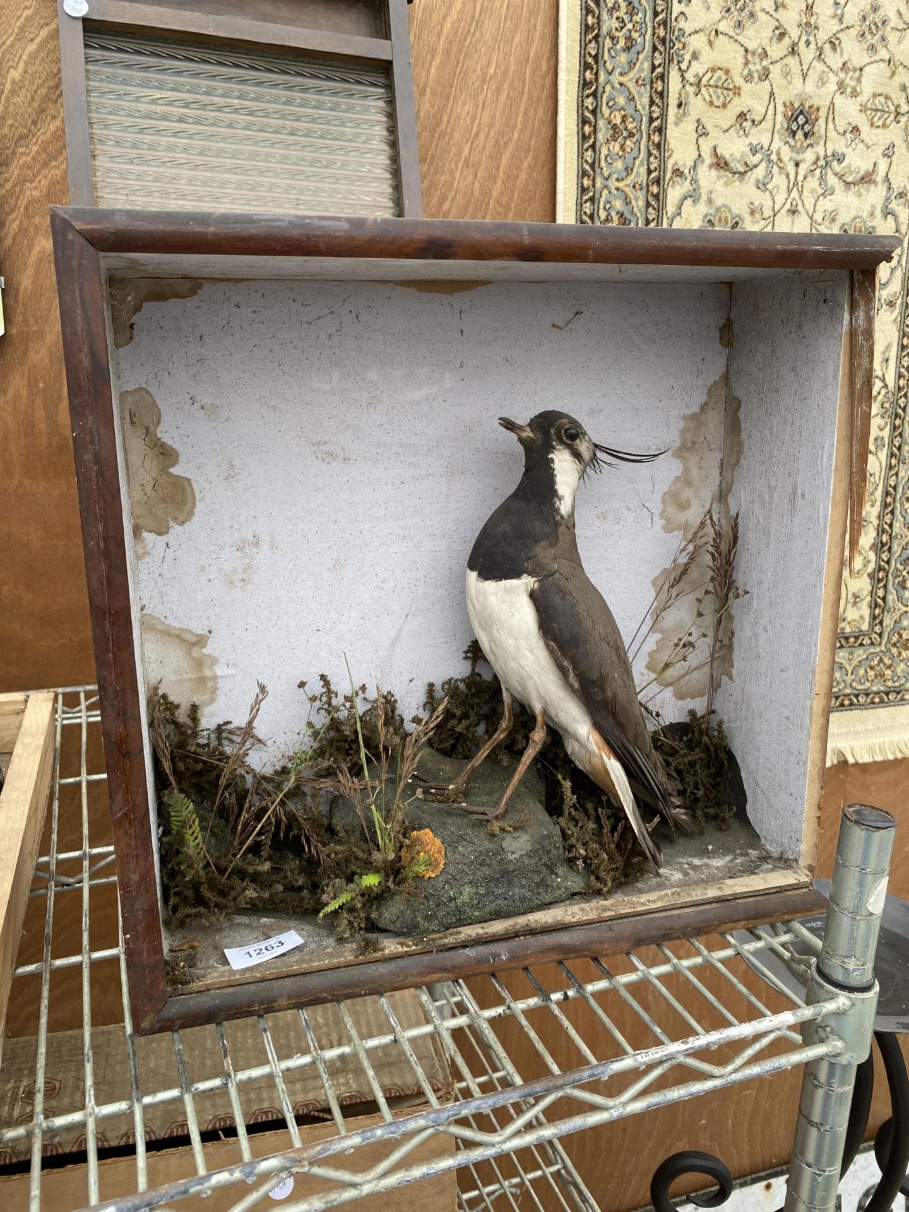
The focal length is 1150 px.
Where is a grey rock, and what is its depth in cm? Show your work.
Location: (478, 853)
Opposite edges: (334, 827), (560, 846)
Apparent span = sqrt((560 - 334)**2 + (846 - 827)**2) = 227 px
Real span ~ 11.8 cm
Distance = focal length * real span / apparent span = 1150 * 11.8 / 227 = 59.8 cm
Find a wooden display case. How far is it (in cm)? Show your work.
Location: (404, 488)
Opposite edges: (83, 525), (858, 488)
Apparent span = sqrt((858 - 83)**2 + (525 - 488)**2) = 776 px
Real span ~ 43.5 cm
Distance = focal length * real span / apparent span = 1150 * 43.5 / 776 = 64.5 cm
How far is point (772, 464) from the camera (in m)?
0.66
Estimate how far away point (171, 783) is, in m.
0.61
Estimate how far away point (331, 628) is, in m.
0.68
